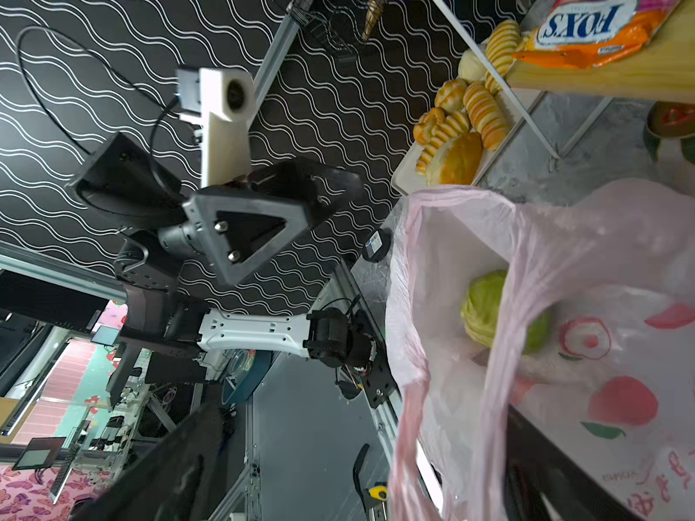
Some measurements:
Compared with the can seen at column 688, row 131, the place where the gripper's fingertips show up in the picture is lower.
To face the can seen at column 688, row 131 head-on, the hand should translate 27.6 cm right and 6.4 cm up.
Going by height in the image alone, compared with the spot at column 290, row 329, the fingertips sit lower.
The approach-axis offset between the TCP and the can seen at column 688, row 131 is 18.9 cm.
